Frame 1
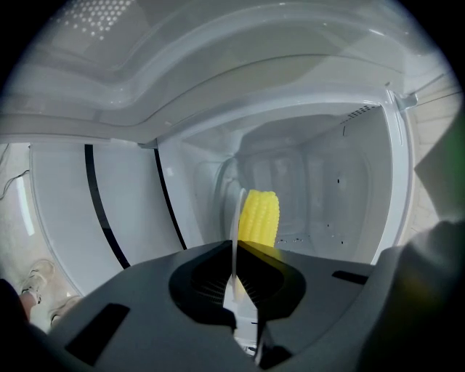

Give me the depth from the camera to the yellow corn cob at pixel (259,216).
The estimated depth of the yellow corn cob at pixel (259,216) from the camera is 11.4 cm.

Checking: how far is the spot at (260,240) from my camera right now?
The photo places the spot at (260,240) at a depth of 11.3 cm.

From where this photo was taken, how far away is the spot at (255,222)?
The spot at (255,222) lies at roughly 11.3 cm from the camera.

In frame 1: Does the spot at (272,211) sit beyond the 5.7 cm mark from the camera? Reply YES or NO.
YES

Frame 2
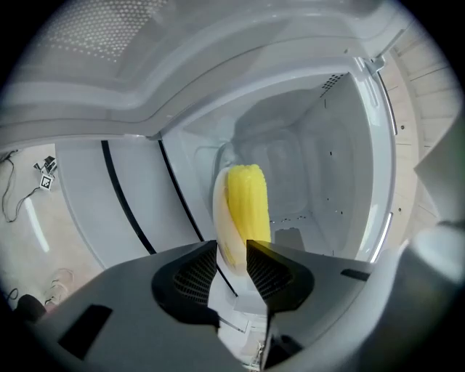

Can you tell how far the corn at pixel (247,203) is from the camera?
The estimated depth of the corn at pixel (247,203) from the camera is 10.7 cm.

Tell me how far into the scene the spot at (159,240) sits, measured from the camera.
The distance from the camera to the spot at (159,240) is 10.6 cm.

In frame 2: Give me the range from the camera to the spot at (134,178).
Measured from the camera, the spot at (134,178) is 9.5 cm away.

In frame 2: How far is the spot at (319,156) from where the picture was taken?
The z-distance from the camera to the spot at (319,156) is 20.6 cm.

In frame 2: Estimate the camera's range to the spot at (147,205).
From the lens, the spot at (147,205) is about 10.4 cm away.

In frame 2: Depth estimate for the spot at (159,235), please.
The z-distance from the camera to the spot at (159,235) is 10.8 cm.

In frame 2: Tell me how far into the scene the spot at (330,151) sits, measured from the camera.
The photo places the spot at (330,151) at a depth of 16.7 cm.

